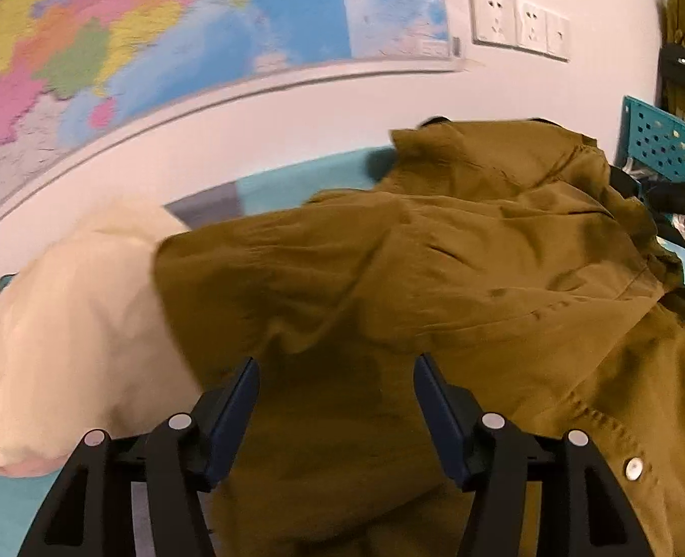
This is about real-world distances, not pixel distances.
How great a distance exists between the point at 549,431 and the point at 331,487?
12.6 centimetres

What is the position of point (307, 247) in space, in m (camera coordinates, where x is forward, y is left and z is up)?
(0.177, 0.020, 0.017)

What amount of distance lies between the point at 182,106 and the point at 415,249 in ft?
0.890

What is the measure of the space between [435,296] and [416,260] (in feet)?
0.084

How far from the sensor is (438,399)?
88 mm

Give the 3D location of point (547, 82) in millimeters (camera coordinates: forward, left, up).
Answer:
(369, -352, 335)

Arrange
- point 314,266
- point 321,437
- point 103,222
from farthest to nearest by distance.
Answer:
point 103,222, point 314,266, point 321,437

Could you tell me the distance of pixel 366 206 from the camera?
192 mm

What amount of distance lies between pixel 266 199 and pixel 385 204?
0.189 metres

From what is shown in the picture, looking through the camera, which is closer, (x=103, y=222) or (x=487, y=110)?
(x=103, y=222)

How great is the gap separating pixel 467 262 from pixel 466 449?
0.489 ft

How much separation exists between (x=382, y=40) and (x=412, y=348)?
330mm

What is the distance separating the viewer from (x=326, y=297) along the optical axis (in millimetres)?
170

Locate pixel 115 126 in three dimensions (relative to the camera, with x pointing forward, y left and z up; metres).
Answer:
(0.234, 0.235, 0.161)

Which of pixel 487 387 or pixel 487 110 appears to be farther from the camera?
pixel 487 110

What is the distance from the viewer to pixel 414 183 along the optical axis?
0.316 metres

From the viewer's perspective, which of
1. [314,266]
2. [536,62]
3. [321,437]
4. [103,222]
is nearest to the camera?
[321,437]

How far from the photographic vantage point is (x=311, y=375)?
155 mm

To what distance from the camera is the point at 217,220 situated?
1.093 feet

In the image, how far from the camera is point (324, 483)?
11.8 centimetres

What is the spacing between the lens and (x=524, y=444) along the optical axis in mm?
62

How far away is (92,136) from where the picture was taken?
22.6 cm
